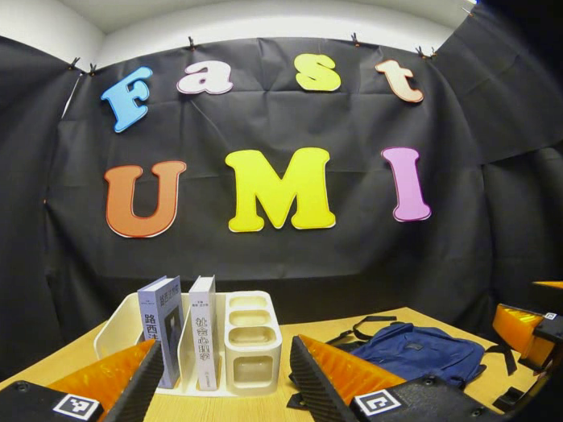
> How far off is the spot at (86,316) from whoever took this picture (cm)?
Roughly 65 centimetres.
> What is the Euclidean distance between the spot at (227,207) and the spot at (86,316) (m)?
About 0.70 metres, straight-line.
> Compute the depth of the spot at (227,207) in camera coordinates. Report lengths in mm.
The spot at (227,207) sits about 782 millimetres away.
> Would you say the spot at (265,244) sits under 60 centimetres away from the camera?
No.
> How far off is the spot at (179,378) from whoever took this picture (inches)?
Estimated at 14 inches.
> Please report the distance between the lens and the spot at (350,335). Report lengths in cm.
Around 62 centimetres.
